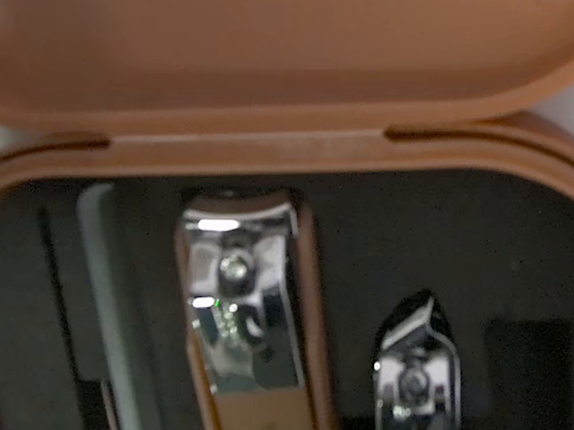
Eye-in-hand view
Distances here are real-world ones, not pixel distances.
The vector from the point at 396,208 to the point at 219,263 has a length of 24mm.
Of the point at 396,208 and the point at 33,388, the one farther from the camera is the point at 33,388.
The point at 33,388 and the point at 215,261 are 40mm apart.
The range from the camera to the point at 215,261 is 83mm.
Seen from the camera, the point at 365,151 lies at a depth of 71mm.
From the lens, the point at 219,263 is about 83mm away.
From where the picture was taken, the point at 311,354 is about 86mm away.
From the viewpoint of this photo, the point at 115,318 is 95mm away.
